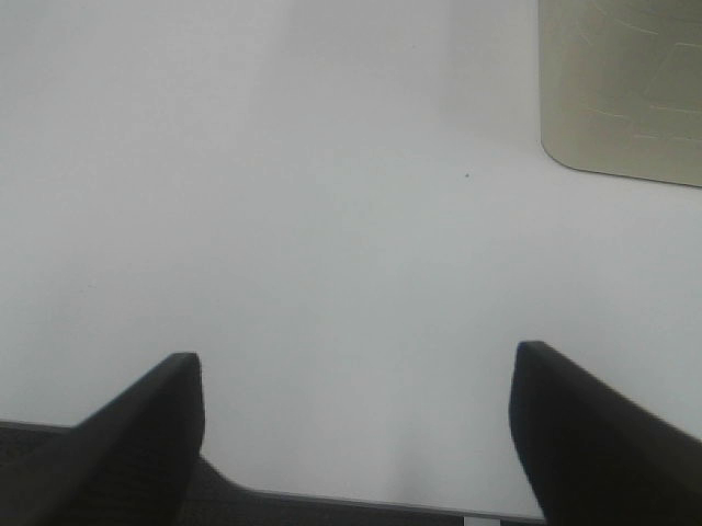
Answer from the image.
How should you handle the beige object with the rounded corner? Grip its edge gently but firmly.
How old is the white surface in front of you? I can't tell its age from the photo.
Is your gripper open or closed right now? My gripper is open.
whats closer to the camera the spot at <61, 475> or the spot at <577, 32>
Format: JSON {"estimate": "spot at <61, 475>"}
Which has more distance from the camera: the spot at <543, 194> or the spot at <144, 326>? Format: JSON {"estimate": "spot at <543, 194>"}
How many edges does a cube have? Twelve edges
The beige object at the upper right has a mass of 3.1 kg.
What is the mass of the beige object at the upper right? The beige object has a mass of 3.1 kg.
